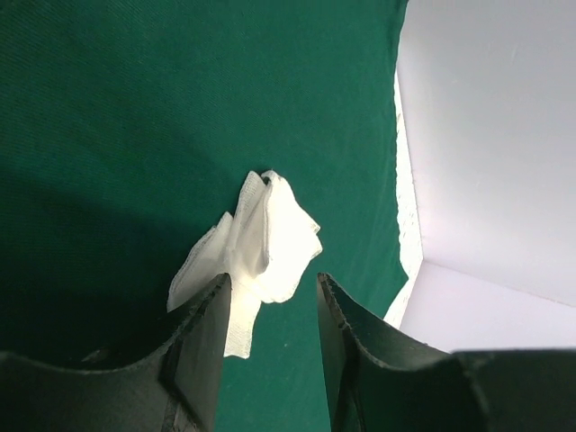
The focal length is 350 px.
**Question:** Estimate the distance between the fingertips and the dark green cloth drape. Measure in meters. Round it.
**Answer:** 0.08 m

